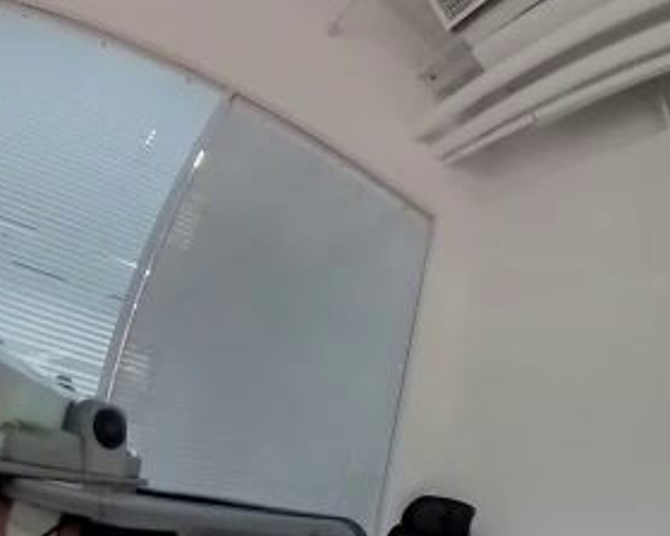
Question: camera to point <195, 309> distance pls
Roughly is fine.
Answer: Roughly 125 centimeters

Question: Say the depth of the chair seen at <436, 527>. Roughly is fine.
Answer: Roughly 108 centimeters

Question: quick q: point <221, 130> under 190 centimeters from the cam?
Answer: Yes

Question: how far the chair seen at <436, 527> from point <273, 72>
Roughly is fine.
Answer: Roughly 205 centimeters

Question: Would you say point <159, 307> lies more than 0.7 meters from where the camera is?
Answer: Yes

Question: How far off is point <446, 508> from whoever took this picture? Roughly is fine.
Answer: Roughly 112 centimeters

